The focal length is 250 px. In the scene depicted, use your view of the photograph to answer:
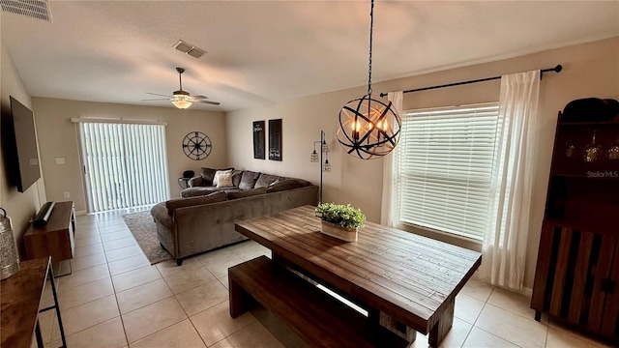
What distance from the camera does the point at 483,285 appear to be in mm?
2744

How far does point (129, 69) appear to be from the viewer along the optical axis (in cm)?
317

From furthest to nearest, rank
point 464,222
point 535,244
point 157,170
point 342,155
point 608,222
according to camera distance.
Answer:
point 157,170 > point 342,155 > point 464,222 > point 535,244 > point 608,222

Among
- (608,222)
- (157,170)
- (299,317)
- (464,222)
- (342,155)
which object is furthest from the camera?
(157,170)

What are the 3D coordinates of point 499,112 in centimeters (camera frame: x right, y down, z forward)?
(191, -62, 251)

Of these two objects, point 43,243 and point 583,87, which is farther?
point 43,243

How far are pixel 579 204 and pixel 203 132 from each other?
23.2 ft

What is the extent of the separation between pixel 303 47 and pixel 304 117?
2154mm

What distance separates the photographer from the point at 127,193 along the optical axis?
18.9 feet

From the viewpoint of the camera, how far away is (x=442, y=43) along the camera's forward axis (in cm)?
229

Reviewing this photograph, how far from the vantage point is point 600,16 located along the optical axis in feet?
5.80

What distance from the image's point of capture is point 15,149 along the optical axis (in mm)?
2275

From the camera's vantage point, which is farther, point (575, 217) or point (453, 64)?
point (453, 64)

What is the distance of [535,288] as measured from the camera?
220 cm

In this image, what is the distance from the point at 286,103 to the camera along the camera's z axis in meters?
4.99

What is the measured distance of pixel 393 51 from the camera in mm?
2510

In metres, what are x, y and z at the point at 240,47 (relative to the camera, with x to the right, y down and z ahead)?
(-0.70, -1.28, 2.52)

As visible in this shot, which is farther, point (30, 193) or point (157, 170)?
point (157, 170)

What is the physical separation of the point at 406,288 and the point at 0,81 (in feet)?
12.0

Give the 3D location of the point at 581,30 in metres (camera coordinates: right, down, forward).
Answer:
(2.14, -1.13, 1.95)

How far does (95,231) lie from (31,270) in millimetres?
3546

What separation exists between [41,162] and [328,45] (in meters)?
5.79

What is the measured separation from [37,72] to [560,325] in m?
6.34
